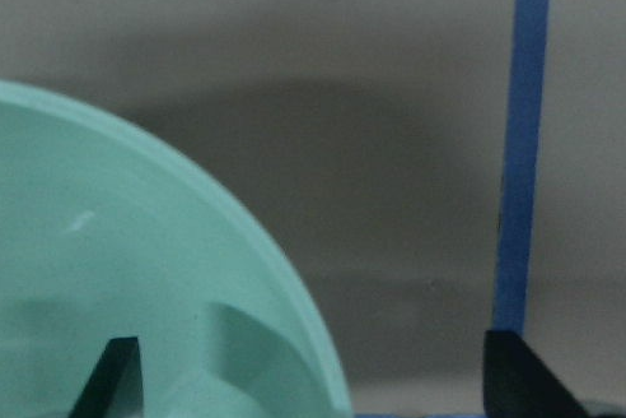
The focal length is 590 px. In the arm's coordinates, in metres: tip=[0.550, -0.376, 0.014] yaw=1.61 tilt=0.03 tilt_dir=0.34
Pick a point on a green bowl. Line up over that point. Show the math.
Green bowl: pixel (28, 231)
Where the gripper would land: (307, 341)
Offset right in the image ≈ -0.076 m
Offset up in the image ≈ 0.033 m
Image right, in the arm's axes = (cos(yaw), sin(yaw)) = (cos(1.61), sin(1.61)) = (-0.039, 0.999)
Image up, in the arm's axes = (-sin(yaw), cos(yaw)) = (-0.999, -0.039)
Move = offset right × image right + offset up × image up = -0.076 × (-0.039, 0.999) + 0.033 × (-0.999, -0.039) = (-0.030, -0.077) m
Goal = tip + move = (0.550, -0.376) + (-0.030, -0.077) = (0.520, -0.453) m
Distance to move = √((-0.030)² + (-0.077)²) = 0.083 m
Already lined up (within 0.02 m)? 0.083 ≥ 0.02, so no
